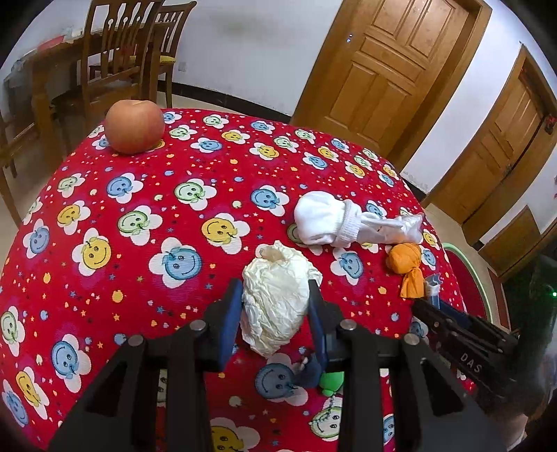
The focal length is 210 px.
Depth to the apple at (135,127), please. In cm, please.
Close to 17.1 centimetres.

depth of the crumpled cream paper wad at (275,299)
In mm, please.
Roughly 104 millimetres from the viewpoint.

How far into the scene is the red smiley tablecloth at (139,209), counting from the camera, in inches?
Depth: 6.2 inches.

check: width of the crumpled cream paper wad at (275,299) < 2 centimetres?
nope

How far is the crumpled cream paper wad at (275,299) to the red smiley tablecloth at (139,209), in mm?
roughly 138 millimetres

